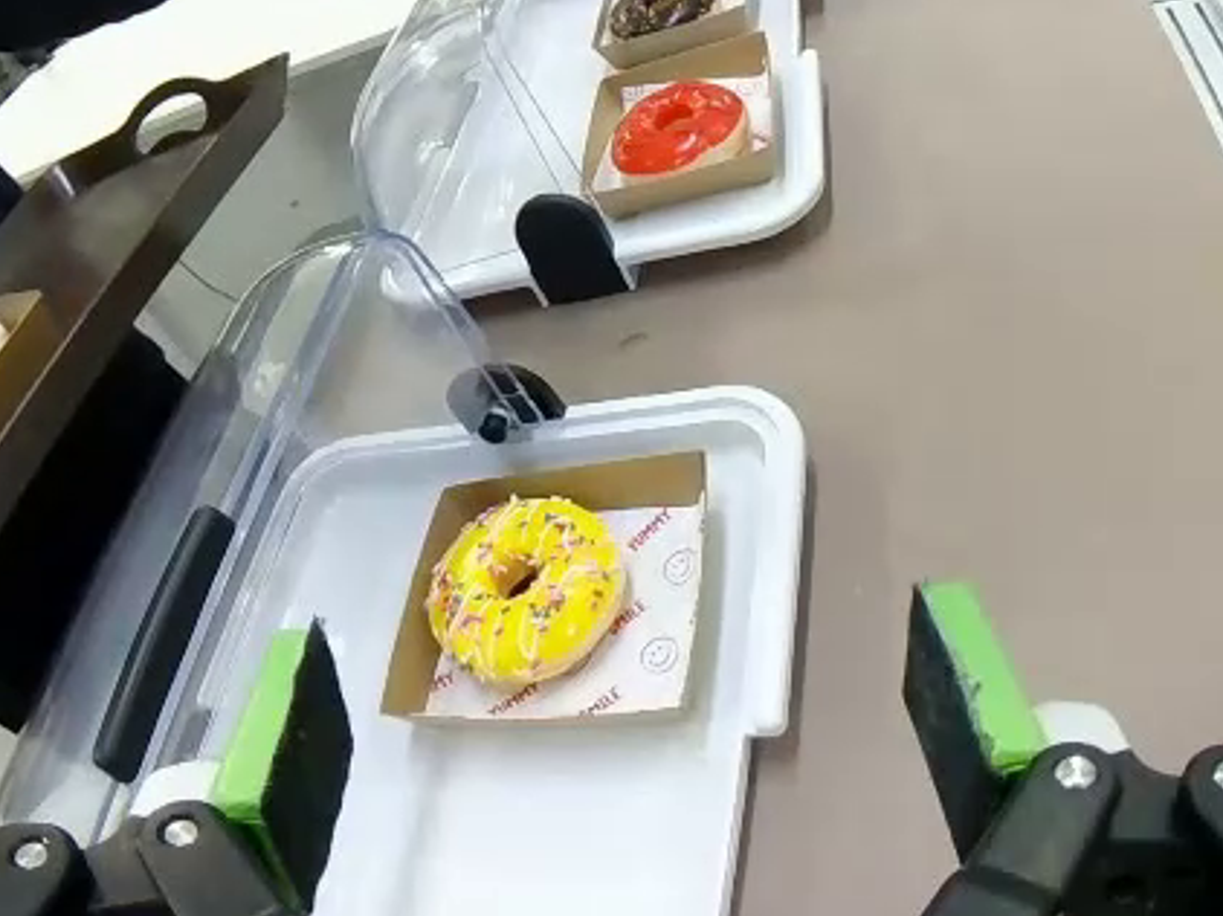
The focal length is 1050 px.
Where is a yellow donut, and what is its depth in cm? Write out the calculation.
Position in the image: (528, 584)
Opposite edges: (467, 665), (590, 511)
Size in the image = sqrt((590 - 467)^2 + (665 - 511)^2) = 197 px
Actual size: about 9.1 cm
Distance = focal length * actual size / size in the image = 1050 * 9.1 / 197 = 48.5 cm
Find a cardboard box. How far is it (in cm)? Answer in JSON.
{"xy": [639, 482], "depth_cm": 49.1}
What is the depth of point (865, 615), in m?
0.42
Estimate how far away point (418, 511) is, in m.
0.55
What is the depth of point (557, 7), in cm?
96.0
